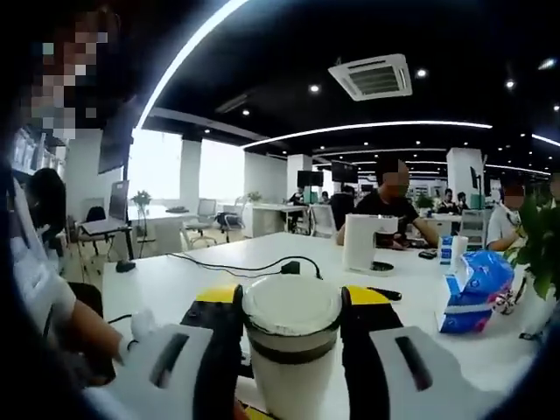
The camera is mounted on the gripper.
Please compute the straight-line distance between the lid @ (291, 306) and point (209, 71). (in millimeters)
3347 mm
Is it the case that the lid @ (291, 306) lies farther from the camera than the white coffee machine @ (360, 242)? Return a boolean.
false
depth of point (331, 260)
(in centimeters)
78.4 cm
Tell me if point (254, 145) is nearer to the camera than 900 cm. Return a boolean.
true
